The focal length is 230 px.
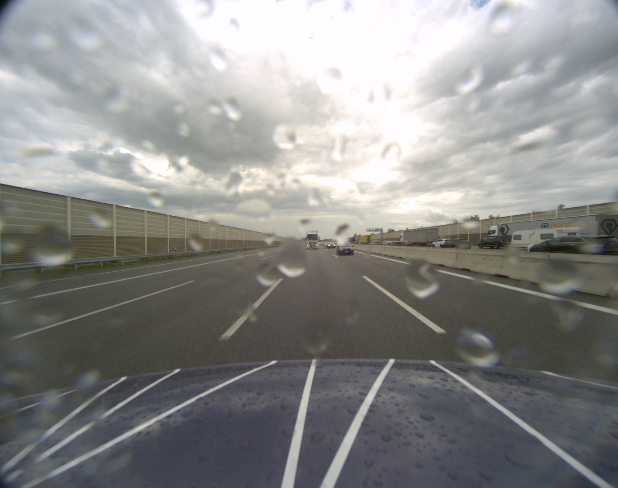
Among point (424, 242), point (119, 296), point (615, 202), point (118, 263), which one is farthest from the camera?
point (424, 242)

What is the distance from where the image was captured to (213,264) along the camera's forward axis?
1935 cm

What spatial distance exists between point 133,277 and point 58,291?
3.49m

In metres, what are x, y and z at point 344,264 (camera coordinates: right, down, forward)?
(2.47, 1.42, 15.49)

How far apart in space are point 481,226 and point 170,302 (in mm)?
61482

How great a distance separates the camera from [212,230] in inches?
1717

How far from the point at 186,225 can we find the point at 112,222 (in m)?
12.2

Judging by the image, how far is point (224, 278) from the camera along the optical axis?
11141 mm

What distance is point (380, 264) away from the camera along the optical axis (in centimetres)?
1525

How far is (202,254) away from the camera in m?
36.2

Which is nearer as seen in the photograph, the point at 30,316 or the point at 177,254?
the point at 30,316

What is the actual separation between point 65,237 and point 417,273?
24959 mm

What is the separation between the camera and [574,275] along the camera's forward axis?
19.4 ft

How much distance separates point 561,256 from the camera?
10.2m

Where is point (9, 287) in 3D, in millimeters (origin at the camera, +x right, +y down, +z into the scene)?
(-13650, 1984, 10838)

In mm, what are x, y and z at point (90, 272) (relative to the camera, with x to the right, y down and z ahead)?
(-14676, 1948, 15802)

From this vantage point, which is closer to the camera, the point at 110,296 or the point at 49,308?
the point at 49,308

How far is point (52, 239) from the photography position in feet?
56.6

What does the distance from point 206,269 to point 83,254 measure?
1252 cm

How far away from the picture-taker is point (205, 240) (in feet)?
133

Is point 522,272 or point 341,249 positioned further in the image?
point 341,249

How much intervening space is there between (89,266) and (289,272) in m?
18.9

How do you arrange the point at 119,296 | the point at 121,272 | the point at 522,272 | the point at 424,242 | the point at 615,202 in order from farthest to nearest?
the point at 424,242 > the point at 615,202 > the point at 121,272 > the point at 119,296 > the point at 522,272
